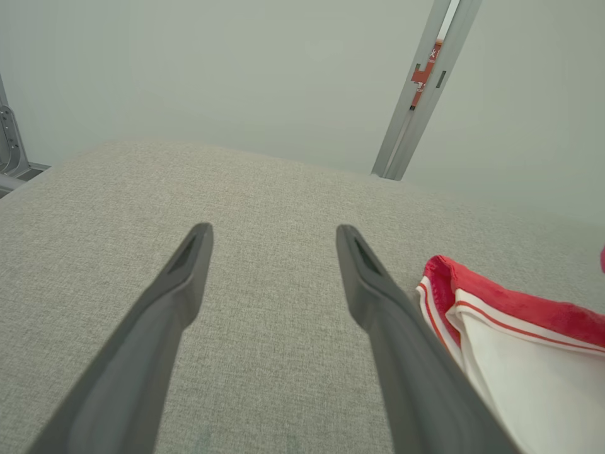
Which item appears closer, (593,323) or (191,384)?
(191,384)

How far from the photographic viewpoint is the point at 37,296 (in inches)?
7.73

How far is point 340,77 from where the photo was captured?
0.670 meters

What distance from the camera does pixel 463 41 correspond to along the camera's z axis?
62.3 cm

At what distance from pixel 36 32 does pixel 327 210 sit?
80.7 cm

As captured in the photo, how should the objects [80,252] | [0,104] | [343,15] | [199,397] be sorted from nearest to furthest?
[199,397] < [80,252] < [343,15] < [0,104]

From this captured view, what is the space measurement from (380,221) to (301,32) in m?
0.482

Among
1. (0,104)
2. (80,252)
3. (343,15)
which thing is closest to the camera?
(80,252)

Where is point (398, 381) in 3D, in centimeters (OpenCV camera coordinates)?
(1.9, 3.1, 6.5)

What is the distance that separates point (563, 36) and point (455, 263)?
2.147 feet

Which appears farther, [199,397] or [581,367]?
[581,367]

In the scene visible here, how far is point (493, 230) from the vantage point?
40.0 centimetres

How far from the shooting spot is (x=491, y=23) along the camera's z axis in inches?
23.71

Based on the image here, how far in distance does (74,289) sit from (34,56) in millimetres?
779

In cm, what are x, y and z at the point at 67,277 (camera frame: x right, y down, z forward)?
(-17.8, 3.9, 21.3)

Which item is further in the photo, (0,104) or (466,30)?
(0,104)

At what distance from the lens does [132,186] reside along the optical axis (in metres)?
0.319

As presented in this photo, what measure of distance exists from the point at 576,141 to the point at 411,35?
455mm

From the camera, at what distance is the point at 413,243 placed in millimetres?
334

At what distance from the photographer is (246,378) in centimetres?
19.0

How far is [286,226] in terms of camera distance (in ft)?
1.026

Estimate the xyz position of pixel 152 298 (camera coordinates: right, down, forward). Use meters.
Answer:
(-0.036, 0.017, 0.070)

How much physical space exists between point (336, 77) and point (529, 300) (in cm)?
57.2
